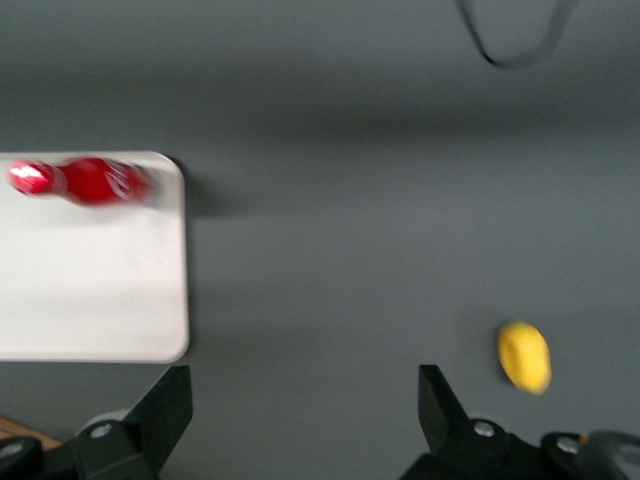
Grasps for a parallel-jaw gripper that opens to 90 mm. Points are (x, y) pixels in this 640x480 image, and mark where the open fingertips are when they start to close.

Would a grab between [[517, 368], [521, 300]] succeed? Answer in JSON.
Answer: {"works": false, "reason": "finger_hits_object"}

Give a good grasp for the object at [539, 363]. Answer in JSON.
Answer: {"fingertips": [[506, 385], [532, 319]]}

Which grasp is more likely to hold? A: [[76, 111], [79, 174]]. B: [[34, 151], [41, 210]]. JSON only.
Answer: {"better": "B", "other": "finger_hits_object"}

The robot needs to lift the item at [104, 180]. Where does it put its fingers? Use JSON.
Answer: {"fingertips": [[63, 208], [65, 153]]}

